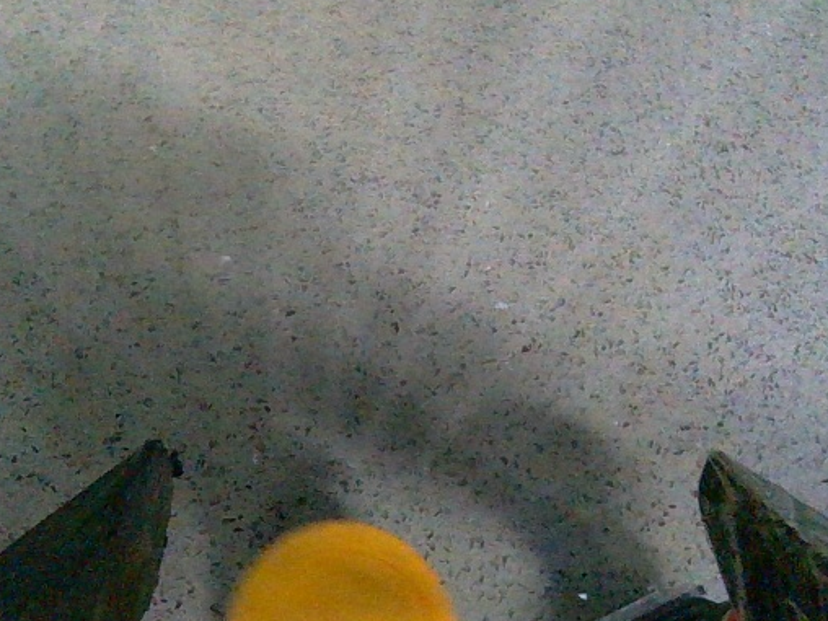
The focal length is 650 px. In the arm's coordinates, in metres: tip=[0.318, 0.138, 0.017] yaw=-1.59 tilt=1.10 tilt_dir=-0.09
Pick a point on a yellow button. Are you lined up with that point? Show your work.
Yellow button: pixel (341, 616)
Where the gripper would land, going straight down: (353, 582)
Gap right in the image ≈ -0.012 m
Gap up in the image ≈ -0.020 m
Image right, in the arm's axes = (cos(yaw), sin(yaw)) = (cos(-1.59), sin(-1.59)) = (-0.019, -1.000)
Image up, in the arm's axes = (-sin(yaw), cos(yaw)) = (1.000, -0.019)
Move = gap right · image right + gap up · image up = -0.012 · (-0.019, -1.000) + (-0.020) · (1.000, -0.019) = (-0.020, 0.012) m
Target = tip + move = (0.318, 0.138) + (-0.020, 0.012) = (0.298, 0.150) m
Distance to move = √((-0.020)² + 0.012²) = 0.023 m
Lined up (within 0.02 m)? 0.023 ≥ 0.02, so no
